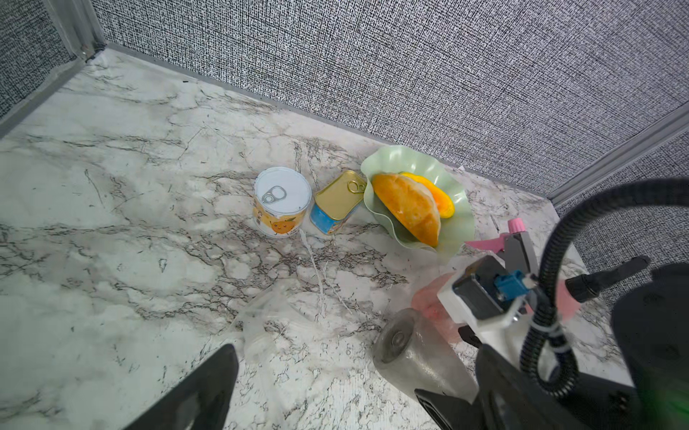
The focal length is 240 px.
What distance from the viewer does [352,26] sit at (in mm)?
410

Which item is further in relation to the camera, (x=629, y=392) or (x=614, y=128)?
(x=614, y=128)

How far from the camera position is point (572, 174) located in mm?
682

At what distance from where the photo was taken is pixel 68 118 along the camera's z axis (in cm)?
30.7

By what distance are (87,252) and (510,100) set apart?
0.72 m

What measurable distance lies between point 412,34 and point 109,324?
56.2cm

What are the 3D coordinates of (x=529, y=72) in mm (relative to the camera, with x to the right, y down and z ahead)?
(350, -270, 470)

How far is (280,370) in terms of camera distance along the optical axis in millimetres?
265

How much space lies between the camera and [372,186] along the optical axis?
1.220ft

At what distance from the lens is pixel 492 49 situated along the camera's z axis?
44.0 cm

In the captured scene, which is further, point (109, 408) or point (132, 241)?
point (132, 241)

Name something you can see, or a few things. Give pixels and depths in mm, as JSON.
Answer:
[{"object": "green dish", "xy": [458, 223], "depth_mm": 441}, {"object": "pale nozzle", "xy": [260, 316], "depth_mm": 281}]

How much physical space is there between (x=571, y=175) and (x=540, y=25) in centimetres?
45.3

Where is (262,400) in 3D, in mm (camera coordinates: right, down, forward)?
(-91, 176, 246)

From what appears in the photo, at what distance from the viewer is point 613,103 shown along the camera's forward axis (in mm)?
515

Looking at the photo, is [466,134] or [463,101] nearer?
[463,101]

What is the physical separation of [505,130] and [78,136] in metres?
0.77

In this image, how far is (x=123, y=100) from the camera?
1.147 feet
